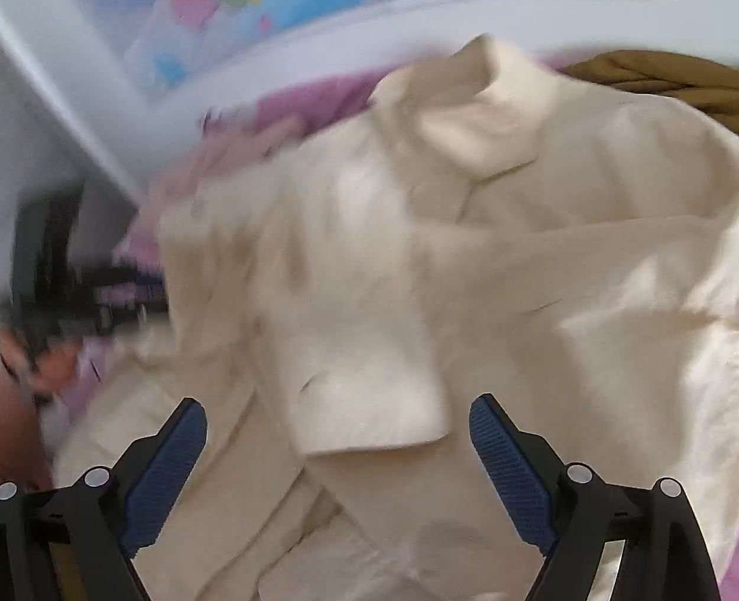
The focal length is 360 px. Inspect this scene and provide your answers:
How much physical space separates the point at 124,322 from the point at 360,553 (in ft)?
0.721

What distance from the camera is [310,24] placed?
0.350 metres

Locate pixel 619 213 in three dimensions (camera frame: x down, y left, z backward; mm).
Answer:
(-54, -159, -186)

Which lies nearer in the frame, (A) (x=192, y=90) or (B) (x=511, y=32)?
(B) (x=511, y=32)

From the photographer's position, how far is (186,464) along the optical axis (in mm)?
88

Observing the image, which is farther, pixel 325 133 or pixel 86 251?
pixel 86 251

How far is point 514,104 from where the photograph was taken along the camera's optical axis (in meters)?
0.227

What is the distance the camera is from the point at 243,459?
0.691ft

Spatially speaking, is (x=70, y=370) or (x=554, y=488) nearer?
(x=554, y=488)

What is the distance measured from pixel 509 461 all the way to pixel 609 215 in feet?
0.604

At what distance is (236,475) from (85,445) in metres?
0.159

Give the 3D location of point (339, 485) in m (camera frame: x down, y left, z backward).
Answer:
(0.103, 0.015, -0.183)

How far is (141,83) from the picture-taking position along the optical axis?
598 mm

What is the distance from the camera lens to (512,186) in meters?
0.243

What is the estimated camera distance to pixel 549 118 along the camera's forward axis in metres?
0.222

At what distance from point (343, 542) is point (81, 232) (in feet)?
5.198

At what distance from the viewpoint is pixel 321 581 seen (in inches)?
5.95

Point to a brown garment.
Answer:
(703, 92)
